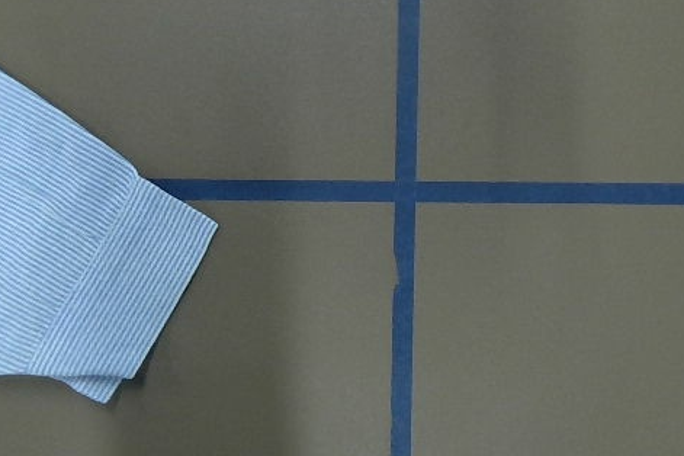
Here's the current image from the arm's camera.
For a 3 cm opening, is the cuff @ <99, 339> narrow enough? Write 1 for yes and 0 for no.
0
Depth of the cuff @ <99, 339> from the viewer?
Roughly 31.4 cm.
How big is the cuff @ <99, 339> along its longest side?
Best guess, 10.0 cm.
